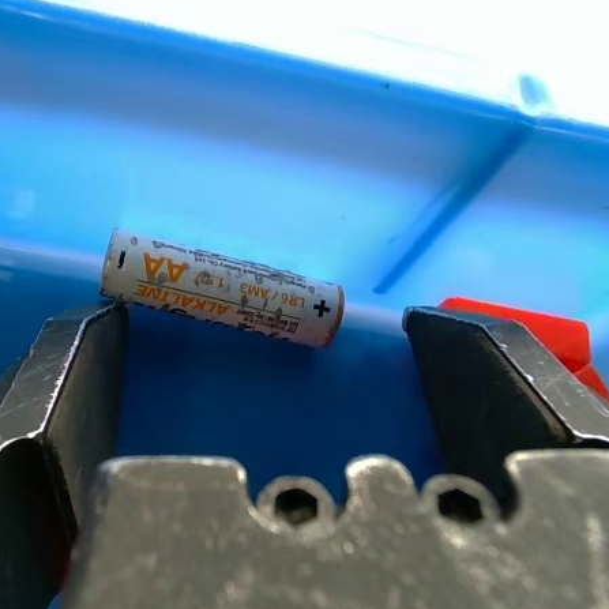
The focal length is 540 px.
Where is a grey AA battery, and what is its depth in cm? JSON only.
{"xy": [221, 286], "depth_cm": 10.0}
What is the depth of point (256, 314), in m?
0.102
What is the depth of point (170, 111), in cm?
7.5
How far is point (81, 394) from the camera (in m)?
0.070
